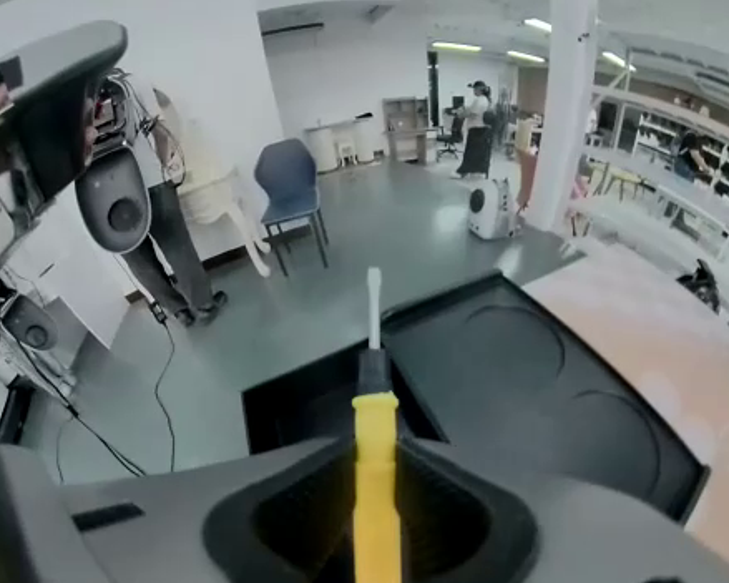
Give the depth of point (193, 311) relative to the camera. Report lengths in m.

1.56 m

What's the camera's distance to the black box located at (563, 386) (m)?

0.14 m

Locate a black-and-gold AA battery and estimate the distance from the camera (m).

can't see any black-and-gold AA battery

